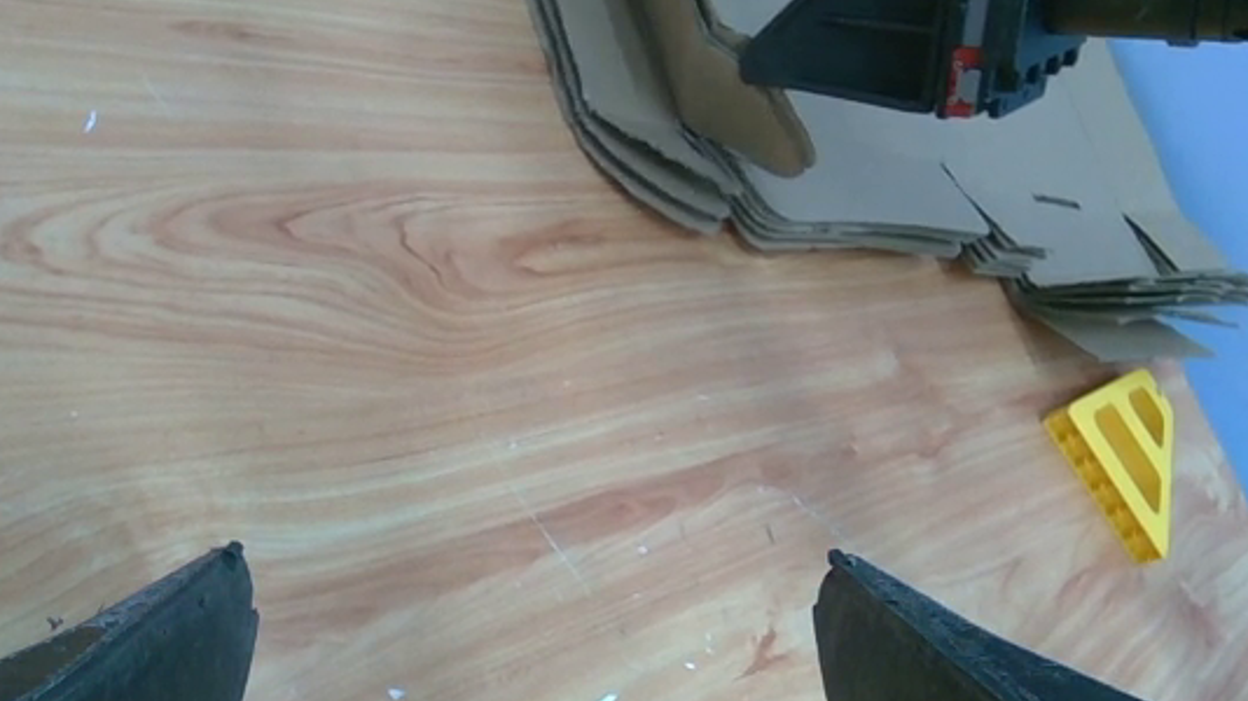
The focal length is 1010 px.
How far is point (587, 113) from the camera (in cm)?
38.2
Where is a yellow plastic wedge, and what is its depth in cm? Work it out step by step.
Location: (1113, 428)
Edge pixels: (1094, 393), (1170, 520)
Span in pixels = sqrt((1170 - 1094)^2 + (520 - 393)^2) = 148 px
Real span: about 8.2 cm
Distance from the camera = focal length * real span / span in pixels = 1010 * 8.2 / 148 = 56.0 cm
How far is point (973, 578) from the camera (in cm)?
44.2
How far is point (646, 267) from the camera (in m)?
0.385
